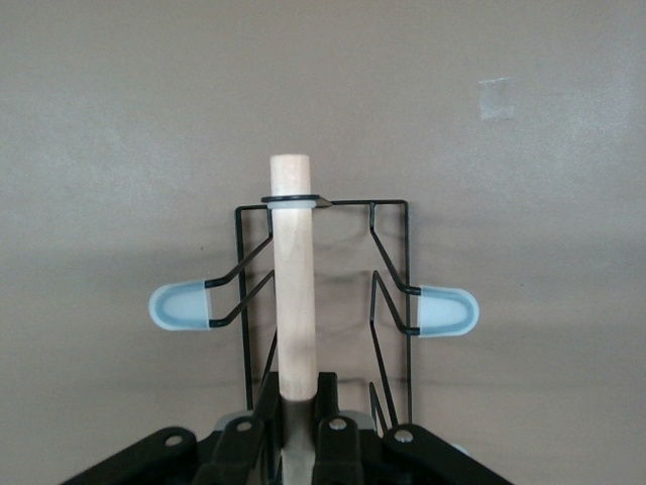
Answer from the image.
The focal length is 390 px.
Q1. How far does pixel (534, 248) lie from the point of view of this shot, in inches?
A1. around 11.6 in

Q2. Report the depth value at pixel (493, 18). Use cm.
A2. around 28.2 cm

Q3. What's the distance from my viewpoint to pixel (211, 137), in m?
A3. around 0.302 m

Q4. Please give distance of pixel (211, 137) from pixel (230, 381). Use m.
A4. around 0.195 m

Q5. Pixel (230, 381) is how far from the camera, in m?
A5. around 0.318 m

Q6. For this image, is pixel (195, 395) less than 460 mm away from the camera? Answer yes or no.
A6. yes

